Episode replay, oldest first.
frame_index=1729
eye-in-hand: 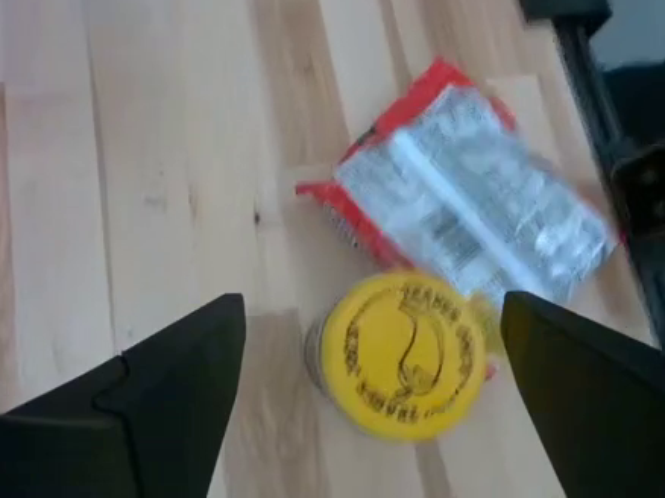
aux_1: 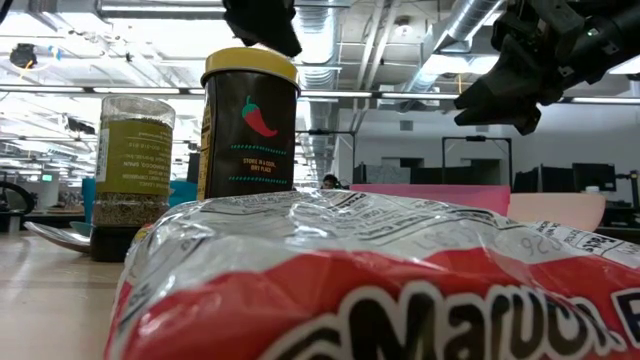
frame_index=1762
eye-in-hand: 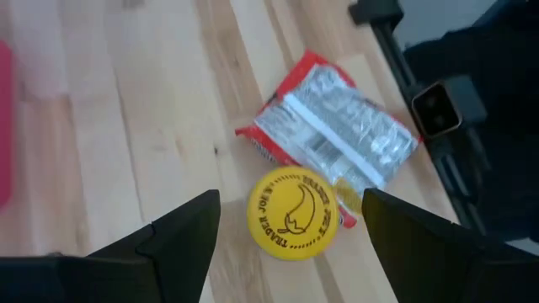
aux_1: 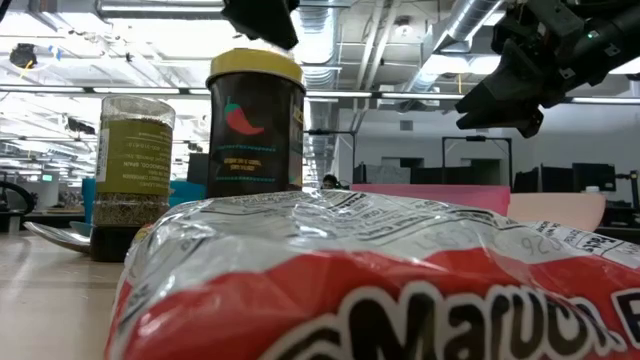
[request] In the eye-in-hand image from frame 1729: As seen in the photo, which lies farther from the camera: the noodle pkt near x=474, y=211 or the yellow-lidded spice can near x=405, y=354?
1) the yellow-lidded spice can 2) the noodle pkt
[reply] 2
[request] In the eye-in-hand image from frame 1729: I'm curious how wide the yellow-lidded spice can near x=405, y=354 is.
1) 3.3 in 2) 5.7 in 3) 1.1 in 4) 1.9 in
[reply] 4
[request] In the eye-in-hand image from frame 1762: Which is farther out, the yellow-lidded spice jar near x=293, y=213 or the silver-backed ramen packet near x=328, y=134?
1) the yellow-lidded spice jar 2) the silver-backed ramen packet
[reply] 2
